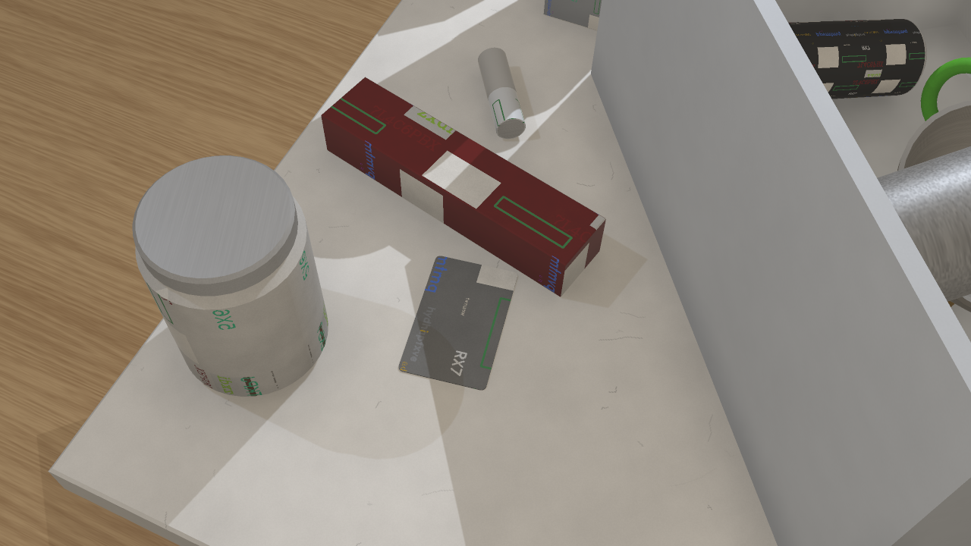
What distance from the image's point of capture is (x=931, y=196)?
469 millimetres

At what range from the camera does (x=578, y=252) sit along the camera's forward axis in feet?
1.928

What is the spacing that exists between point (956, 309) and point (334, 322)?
1.270 ft

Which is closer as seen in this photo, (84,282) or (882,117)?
(882,117)

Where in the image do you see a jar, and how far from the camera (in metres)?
(232, 274), 0.469 metres

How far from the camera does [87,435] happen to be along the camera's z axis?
1.813 feet

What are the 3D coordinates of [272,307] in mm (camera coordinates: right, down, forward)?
(-109, 18, 498)

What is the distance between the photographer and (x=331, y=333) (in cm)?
59.2

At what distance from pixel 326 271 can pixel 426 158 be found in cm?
9.6

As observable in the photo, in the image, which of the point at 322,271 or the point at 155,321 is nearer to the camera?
the point at 322,271

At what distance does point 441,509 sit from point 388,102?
10.73 inches

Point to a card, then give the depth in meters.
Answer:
[459,323], 0.597 meters

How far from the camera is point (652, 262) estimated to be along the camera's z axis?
24.64 inches

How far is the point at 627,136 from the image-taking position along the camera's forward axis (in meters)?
0.657

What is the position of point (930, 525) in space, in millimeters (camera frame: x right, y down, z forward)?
(178, 101, 389)

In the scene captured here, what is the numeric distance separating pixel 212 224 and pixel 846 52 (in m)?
0.429

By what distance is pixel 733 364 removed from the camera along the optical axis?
54.2 cm

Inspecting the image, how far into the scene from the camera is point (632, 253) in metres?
0.629

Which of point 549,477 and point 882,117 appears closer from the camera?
point 549,477
